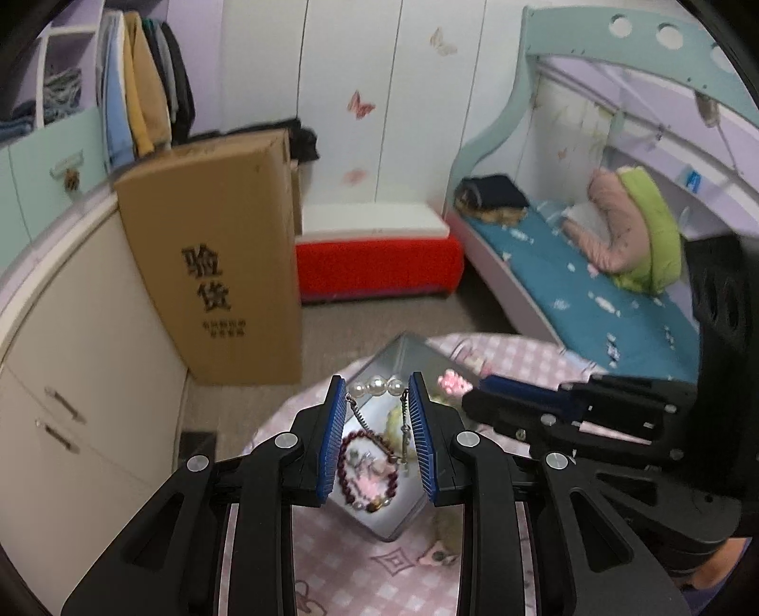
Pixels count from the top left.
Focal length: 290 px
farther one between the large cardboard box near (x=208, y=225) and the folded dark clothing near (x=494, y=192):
the folded dark clothing
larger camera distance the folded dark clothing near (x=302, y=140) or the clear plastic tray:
the folded dark clothing
